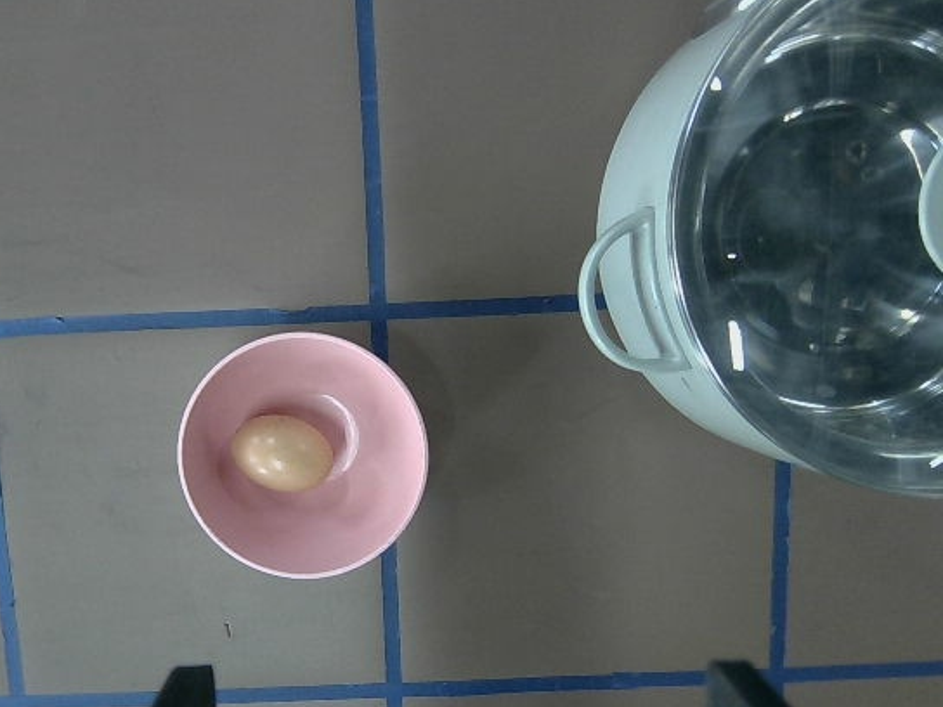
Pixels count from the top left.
Hey, how wide's the egg? [cm] Digits only. Answer: 6
Report the depth value at the egg. [cm] Digits only. Answer: 45
